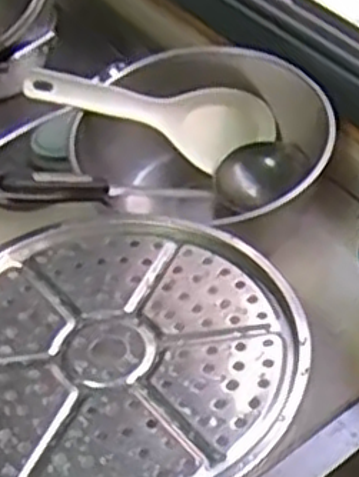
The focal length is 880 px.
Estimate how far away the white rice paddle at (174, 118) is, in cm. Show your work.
Edge pixels: (23, 93), (275, 118)
True size ≈ 18.9 cm
Size in the image = sqrt((275 - 23)^2 + (118 - 93)^2) = 253 px
Distance from the camera = focal length * true size / size in the image = 880 * 18.9 / 253 = 65.7 cm
